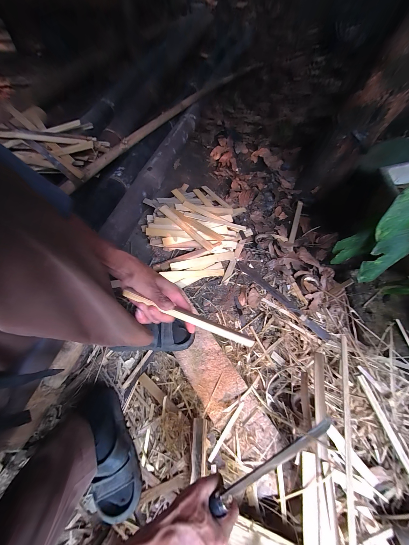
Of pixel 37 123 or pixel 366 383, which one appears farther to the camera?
pixel 37 123

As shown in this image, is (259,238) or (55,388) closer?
(55,388)

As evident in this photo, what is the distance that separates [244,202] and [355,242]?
0.462 metres

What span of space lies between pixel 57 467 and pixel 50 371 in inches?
6.46

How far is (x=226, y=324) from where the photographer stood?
588mm

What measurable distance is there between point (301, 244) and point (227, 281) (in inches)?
14.52

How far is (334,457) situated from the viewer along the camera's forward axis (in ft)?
1.463

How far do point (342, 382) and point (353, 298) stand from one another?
0.268 meters

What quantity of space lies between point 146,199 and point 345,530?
3.337 ft

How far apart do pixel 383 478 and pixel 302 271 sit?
566 mm

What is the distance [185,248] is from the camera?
0.678m

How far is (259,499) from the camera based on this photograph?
0.382 metres

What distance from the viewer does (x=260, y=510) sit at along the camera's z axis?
370 millimetres

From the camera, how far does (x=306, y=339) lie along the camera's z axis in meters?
0.584

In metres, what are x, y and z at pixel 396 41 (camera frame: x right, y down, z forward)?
(0.558, -0.669, 0.531)

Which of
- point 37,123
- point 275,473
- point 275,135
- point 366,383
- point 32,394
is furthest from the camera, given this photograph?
point 275,135

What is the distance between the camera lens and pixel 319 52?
162.5 centimetres

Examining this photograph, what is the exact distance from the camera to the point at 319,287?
26.96 inches

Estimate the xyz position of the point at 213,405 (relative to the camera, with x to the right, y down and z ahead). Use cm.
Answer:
(2.3, 33.2, 45.7)

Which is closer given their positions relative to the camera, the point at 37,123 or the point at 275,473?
the point at 275,473

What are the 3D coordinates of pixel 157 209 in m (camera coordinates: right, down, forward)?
(-0.169, -0.225, 0.658)

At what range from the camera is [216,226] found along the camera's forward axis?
0.652 meters

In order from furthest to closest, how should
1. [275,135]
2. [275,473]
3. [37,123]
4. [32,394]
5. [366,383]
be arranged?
1. [275,135]
2. [37,123]
3. [366,383]
4. [32,394]
5. [275,473]
